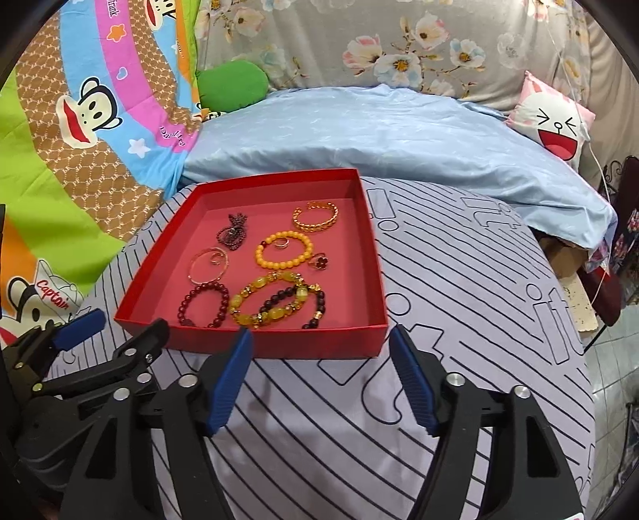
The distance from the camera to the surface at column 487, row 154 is 41.5 cm.
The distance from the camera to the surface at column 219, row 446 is 14.3 cm.
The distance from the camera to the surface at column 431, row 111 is 66.3 cm.
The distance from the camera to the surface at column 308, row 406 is 16.7 cm.
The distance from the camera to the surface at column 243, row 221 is 30.6 cm.
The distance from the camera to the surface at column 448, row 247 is 26.8 cm.
